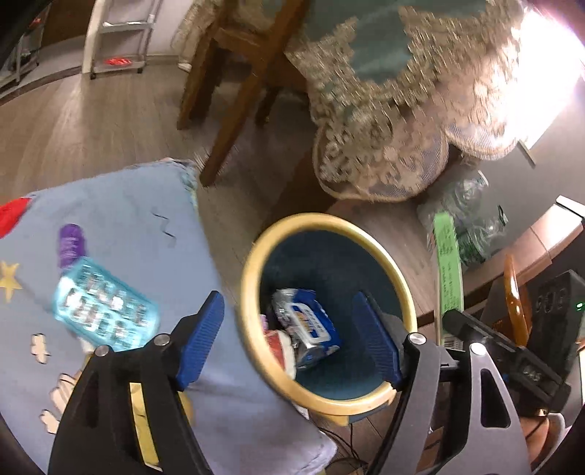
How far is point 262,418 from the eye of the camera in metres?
0.161

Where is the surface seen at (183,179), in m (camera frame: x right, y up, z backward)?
(-0.149, 0.084, -0.283)

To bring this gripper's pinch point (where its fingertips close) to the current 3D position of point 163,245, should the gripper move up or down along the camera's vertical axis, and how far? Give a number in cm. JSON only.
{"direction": "up", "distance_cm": 2.9}

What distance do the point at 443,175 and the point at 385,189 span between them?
3.886 ft

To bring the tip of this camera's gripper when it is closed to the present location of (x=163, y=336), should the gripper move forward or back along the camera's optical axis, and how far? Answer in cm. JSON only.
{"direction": "back", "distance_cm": 5.8}

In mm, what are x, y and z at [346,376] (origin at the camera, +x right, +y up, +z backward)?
(88, -211, -294)

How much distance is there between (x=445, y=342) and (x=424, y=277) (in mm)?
891

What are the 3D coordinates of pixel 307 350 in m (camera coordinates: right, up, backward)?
(0.029, -0.184, -0.340)

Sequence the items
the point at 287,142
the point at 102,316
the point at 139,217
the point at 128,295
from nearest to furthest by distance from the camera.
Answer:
the point at 102,316 < the point at 128,295 < the point at 139,217 < the point at 287,142

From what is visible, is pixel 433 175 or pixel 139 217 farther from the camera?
pixel 433 175

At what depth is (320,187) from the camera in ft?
1.170

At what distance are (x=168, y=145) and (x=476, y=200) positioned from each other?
57.54 inches

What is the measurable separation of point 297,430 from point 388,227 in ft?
2.999

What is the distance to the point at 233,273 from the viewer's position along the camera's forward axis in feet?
1.647

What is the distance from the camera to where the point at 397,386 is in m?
0.060

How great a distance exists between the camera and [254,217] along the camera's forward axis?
61.9 centimetres

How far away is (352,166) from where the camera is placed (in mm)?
295

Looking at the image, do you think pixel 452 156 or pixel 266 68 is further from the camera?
pixel 452 156

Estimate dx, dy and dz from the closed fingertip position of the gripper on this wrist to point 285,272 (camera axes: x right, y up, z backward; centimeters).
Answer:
(-0.7, -2.3, -26.2)

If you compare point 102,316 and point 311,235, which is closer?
point 102,316

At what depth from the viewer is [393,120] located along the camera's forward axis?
226 millimetres

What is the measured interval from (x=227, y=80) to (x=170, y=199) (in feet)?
4.200

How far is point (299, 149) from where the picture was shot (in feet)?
3.113

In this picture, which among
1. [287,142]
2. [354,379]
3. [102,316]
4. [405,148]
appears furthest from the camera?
[287,142]

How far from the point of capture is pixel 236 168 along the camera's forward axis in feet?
2.283

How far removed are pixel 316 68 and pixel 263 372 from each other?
0.413m

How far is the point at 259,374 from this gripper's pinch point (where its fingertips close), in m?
0.112
